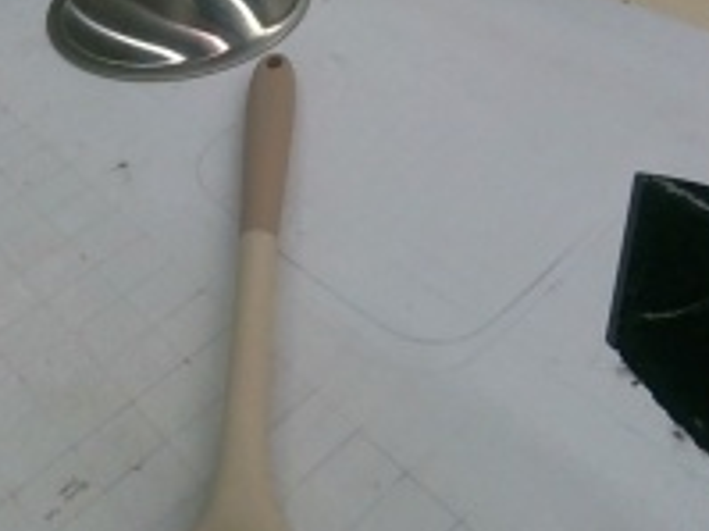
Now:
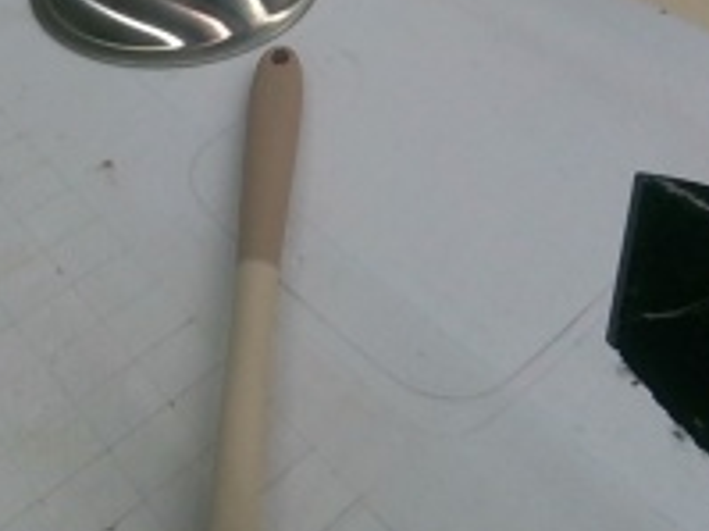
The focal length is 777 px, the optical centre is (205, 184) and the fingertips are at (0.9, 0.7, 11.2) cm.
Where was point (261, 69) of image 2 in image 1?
[257, 74]
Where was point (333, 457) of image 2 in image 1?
[333, 397]
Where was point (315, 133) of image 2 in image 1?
[308, 127]
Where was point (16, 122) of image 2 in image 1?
[39, 135]
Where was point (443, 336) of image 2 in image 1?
[430, 291]
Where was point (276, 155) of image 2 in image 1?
[272, 144]
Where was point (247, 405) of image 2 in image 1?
[253, 356]
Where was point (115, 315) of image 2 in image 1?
[134, 291]
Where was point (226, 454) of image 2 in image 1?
[236, 398]
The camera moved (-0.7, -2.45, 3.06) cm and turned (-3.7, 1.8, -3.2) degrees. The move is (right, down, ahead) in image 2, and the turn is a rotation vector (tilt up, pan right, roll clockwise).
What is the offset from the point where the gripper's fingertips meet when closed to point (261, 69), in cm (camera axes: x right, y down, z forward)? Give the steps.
In image 1: (257, 74)
Lens distortion: small
Without the rotation = (257, 74) rotated by (3.7, -1.8, 3.2) degrees = (240, 25)
Parallax in y = 25 - 69 = -44 px
Pixels from centre = 25 - 184 = -159 px
Depth = (focal length × move down - pixels from centre × move ahead) / parallax = (777 × (-2.45) - (-159) × 3.06) / (-44) = (-1903.65 - (-486.54)) / (-44) = -1417.11 / (-44) = 32.2 cm
Right of the camera = (x - centre x) × depth / focal length = (261 - 205) × 32.2 / 777 = 2.3 cm
Down from the camera = (y - centre y) × depth / focal length = (69 - 184) × 32.2 / 777 = -4.8 cm
From the fingertips = (right, down, depth) - fingertips = (2.3, -4.8, 32.2) - (0.9, 0.7, 11.2) = (1.4, -5.5, 21.0) cm
Would closing now pinch that exact spot? no
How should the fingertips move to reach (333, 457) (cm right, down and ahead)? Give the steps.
In image 1: (333, 397)
Lens distortion: small
Without the rotation = (333, 397) rotated by (3.7, -1.8, 3.2) degrees = (296, 349)
Parallax in y = 349 - 457 = -108 px
Pixels from centre = 349 - 184 = 165 px
Depth = (focal length × move down - pixels from centre × move ahead) / parallax = (777 × (-2.45) - 165 × 3.06) / (-108) = (-1903.65 - 504.9) / (-108) = -2408.55 / (-108) = 22.3 cm
Right of the camera = (x - centre x) × depth / focal length = (333 - 205) × 22.3 / 777 = 3.7 cm
Down from the camera = (y - centre y) × depth / focal length = (457 - 184) × 22.3 / 777 = 7.8 cm
From the fingertips = (right, down, depth) - fingertips = (3.7, 7.8, 22.3) - (0.9, 0.7, 11.2) = (2.8, 7.1, 11.1) cm
Would closing now pinch that exact spot? no
